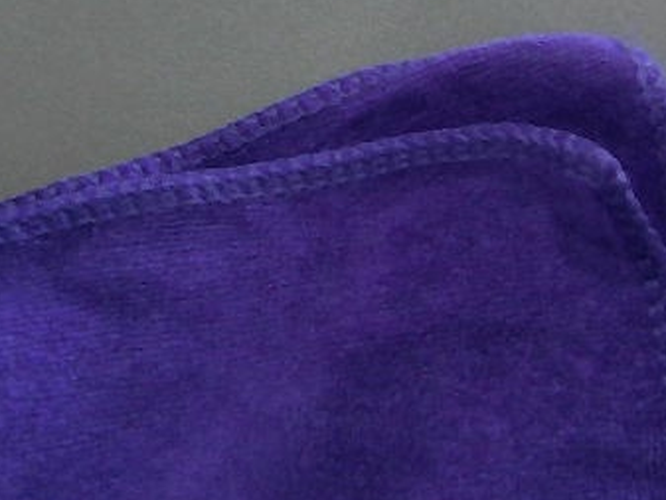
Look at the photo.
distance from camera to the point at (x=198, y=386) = 16.7 cm
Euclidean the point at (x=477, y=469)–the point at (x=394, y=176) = 5.3 cm
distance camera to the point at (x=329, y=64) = 17.6 cm
